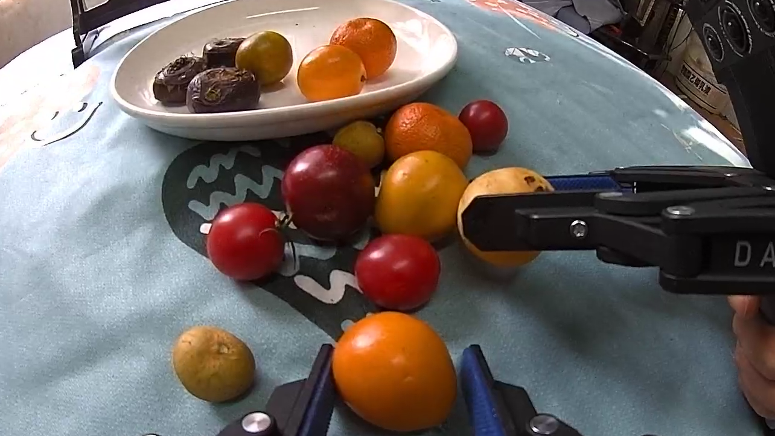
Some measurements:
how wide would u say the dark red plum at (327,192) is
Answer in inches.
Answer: Close to 1.5 inches.
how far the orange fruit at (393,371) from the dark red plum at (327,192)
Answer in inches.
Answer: 2.9 inches or so.
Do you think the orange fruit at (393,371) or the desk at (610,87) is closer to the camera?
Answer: The nearer one is the orange fruit.
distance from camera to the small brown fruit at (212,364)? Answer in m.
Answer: It's about 0.099 meters away.
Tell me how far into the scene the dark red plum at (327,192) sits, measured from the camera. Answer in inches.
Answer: Depth: 5.4 inches.
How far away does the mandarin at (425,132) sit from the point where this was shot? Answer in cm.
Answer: Close to 16.4 centimeters.
